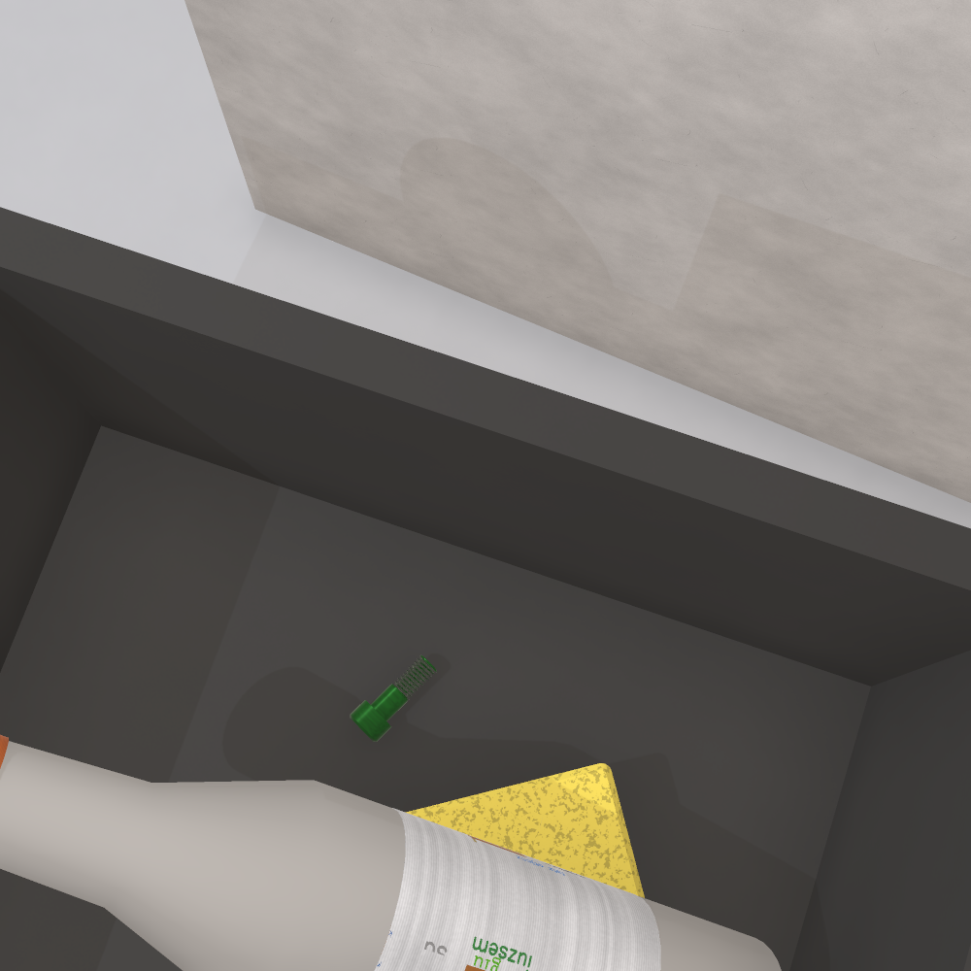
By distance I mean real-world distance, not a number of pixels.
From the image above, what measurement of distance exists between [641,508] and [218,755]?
19.4 centimetres

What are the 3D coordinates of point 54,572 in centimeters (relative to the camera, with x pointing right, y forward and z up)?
(-14.3, 52.4, -2.9)

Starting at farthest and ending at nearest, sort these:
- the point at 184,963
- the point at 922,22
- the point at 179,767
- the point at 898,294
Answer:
the point at 898,294 > the point at 922,22 > the point at 179,767 > the point at 184,963

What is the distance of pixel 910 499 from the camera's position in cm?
130.2

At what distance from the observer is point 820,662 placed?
0.508m

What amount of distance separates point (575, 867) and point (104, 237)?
99.4 centimetres

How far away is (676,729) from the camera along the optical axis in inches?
20.28

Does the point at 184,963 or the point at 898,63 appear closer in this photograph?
the point at 184,963

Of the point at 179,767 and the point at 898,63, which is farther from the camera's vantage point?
the point at 898,63

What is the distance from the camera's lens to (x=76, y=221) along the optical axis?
1346 millimetres

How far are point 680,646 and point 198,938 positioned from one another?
0.204 m

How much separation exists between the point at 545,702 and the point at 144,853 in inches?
6.82

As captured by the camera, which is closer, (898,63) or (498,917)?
(498,917)

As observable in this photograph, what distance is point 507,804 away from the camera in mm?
476

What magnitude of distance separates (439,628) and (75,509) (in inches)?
5.07

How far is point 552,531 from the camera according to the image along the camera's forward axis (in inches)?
17.77

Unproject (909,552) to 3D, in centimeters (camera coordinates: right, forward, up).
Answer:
(9.7, 35.9, -1.5)

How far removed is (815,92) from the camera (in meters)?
0.804

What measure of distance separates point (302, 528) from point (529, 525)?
0.105 metres

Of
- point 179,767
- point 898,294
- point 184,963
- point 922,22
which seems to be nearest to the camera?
point 184,963

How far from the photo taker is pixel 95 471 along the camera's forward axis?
1.744 feet

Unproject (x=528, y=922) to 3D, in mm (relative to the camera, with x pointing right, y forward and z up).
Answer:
(11, 398, -111)

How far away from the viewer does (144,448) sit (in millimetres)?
534
